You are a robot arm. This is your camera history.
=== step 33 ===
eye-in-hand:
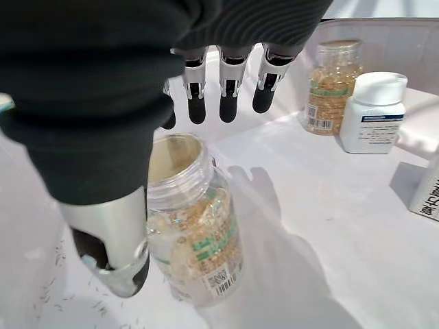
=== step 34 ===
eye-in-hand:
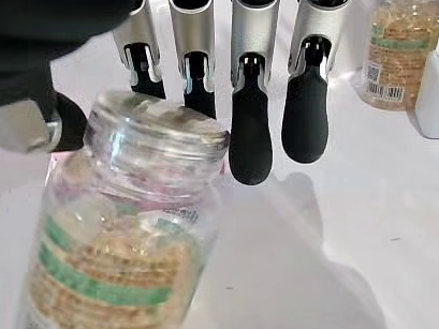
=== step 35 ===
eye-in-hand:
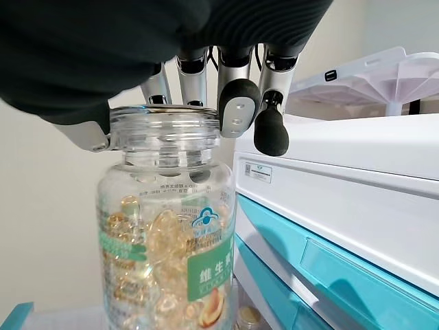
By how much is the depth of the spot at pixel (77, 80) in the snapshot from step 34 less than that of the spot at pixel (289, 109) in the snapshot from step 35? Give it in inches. 17.8 in
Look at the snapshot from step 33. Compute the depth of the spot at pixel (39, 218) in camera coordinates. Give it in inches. Approx. 7.5 in
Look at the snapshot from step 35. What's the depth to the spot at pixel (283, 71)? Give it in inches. Approx. 3.4 in
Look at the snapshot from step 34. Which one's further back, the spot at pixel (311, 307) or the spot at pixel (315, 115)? The spot at pixel (311, 307)
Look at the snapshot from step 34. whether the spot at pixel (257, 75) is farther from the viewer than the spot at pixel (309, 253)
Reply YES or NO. NO
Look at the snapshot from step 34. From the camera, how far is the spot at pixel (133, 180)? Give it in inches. Approx. 3.0 in
